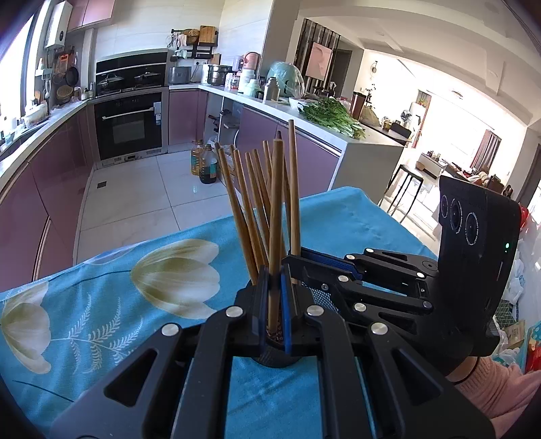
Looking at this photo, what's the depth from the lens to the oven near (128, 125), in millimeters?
Around 1616 mm.
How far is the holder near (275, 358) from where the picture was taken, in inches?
Somewhere near 7.0 in.
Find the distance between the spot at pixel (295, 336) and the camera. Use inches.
Close to 2.7 in.
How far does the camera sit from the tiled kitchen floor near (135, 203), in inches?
Roughly 55.1 in.
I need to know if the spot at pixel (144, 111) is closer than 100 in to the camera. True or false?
True.
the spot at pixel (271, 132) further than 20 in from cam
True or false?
True.
